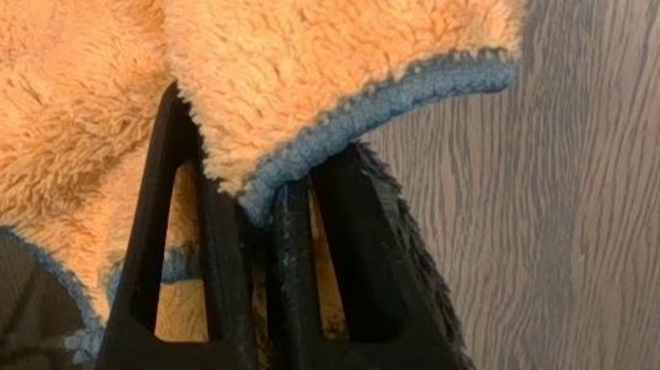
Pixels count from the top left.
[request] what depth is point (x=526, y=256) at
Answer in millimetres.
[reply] 530 millimetres.
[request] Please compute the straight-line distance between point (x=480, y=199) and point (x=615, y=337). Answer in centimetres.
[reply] 14.3 centimetres.
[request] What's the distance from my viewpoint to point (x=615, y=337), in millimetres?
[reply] 568 millimetres.
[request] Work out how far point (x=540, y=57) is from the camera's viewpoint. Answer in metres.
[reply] 0.466 metres.
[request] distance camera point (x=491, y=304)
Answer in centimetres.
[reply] 54.6 centimetres.
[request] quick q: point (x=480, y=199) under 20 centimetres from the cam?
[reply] No.
